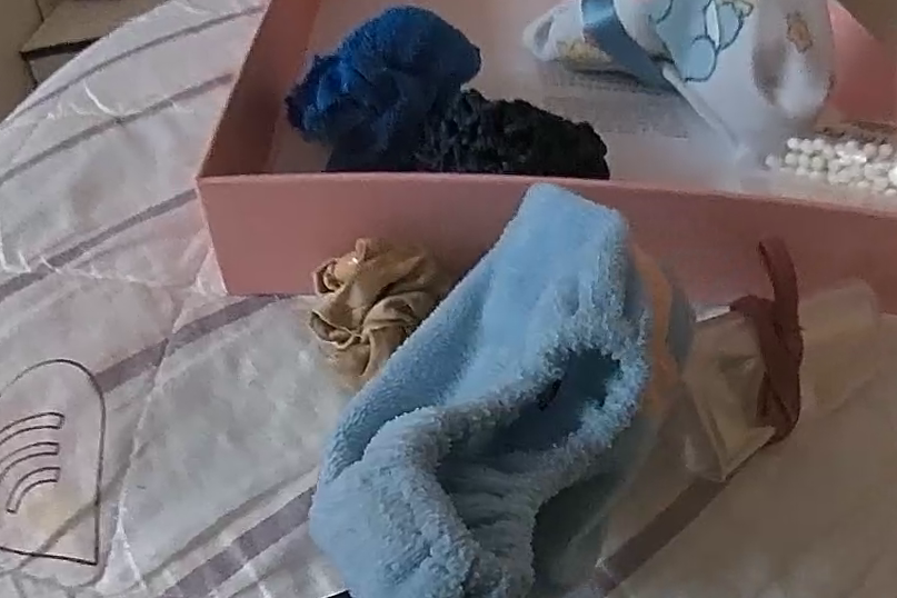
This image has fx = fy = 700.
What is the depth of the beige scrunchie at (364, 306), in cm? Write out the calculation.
Real size ~ 3.5 cm
Edges: (322, 346), (414, 249)
Size in pixels = sqrt((414 - 322)**2 + (346 - 249)**2) = 134 px
Distance = focal length * real size / size in pixels = 700 * 3.5 / 134 = 18.3 cm
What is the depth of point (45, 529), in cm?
16.7
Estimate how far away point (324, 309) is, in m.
0.180
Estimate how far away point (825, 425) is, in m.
0.189
